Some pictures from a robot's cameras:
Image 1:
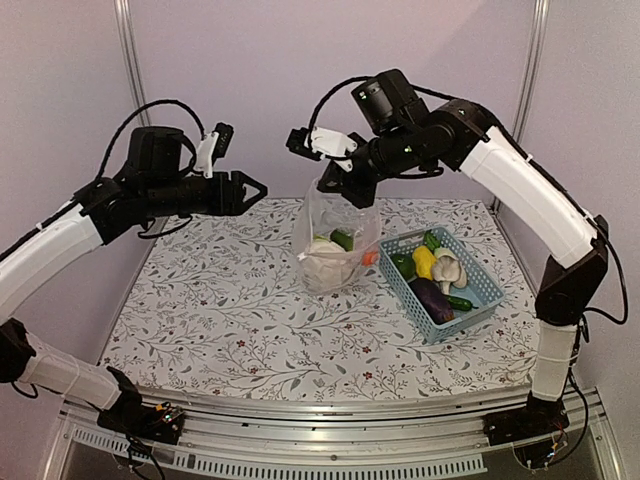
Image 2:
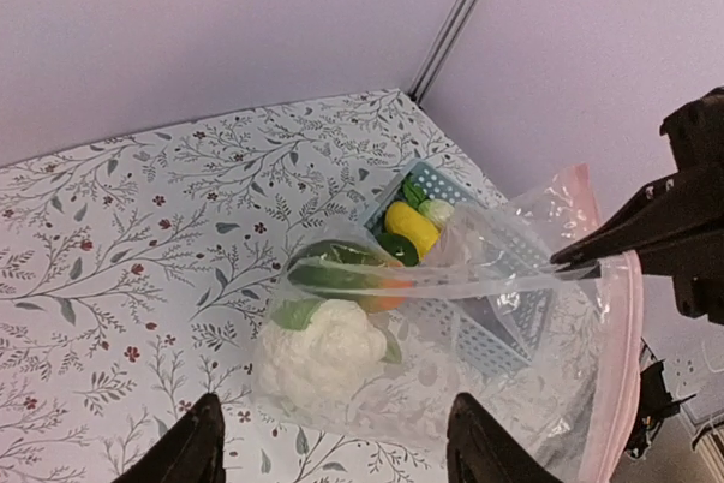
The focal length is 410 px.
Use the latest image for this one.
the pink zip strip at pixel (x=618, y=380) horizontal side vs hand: Right.
